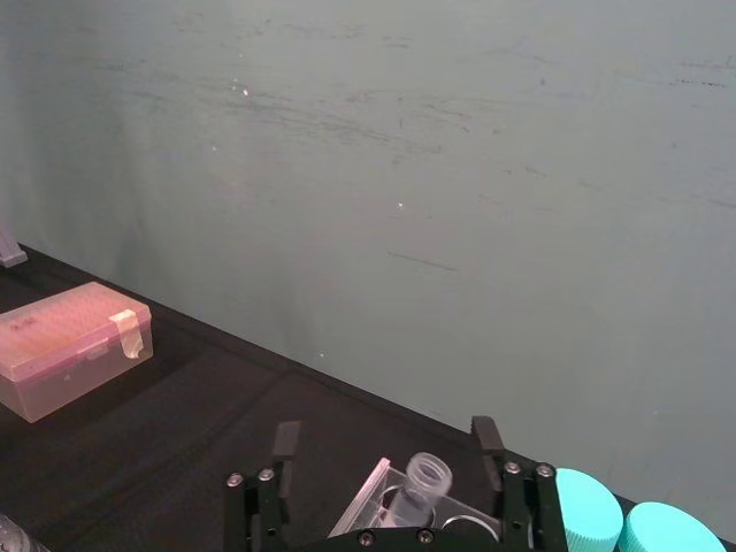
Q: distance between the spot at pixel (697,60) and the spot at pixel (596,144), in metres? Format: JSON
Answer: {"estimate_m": 0.123}
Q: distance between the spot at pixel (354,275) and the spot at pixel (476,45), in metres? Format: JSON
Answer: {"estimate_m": 0.408}
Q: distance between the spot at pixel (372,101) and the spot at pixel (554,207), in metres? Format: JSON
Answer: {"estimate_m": 0.305}
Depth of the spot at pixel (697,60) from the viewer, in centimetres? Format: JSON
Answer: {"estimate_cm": 48.1}
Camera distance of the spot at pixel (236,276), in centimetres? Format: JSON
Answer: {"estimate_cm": 94.3}
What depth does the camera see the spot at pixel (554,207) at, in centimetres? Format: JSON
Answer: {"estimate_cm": 60.8}
